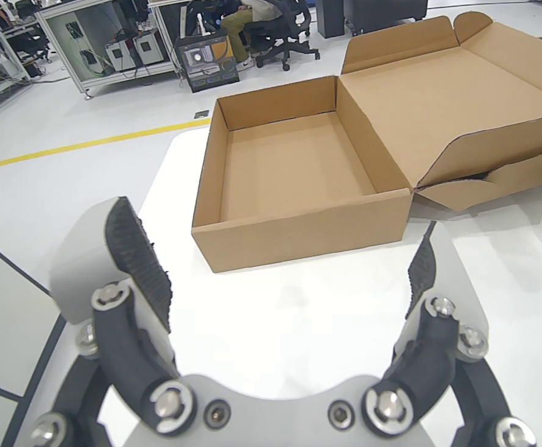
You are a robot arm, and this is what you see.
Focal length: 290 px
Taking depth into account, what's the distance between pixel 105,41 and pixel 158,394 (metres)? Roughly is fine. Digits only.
3.87
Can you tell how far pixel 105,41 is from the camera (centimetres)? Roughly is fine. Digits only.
294
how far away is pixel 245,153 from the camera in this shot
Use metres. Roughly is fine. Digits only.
0.47
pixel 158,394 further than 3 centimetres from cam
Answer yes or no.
Yes.
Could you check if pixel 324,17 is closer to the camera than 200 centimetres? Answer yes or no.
No.
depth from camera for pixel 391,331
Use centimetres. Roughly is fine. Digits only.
24
